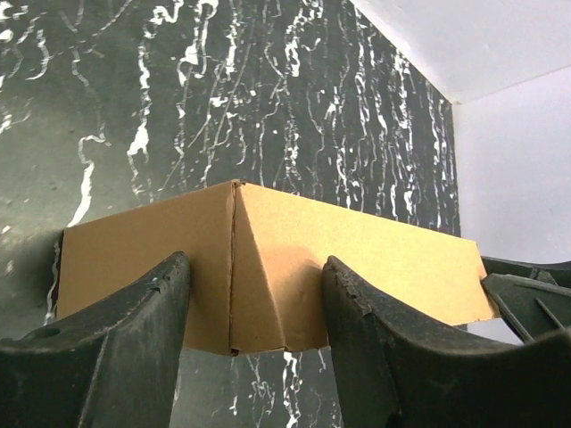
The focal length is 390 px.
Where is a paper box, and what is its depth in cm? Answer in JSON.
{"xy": [258, 235], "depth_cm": 13.3}
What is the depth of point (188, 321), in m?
0.143
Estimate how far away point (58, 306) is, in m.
0.233
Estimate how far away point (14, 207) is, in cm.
24.6
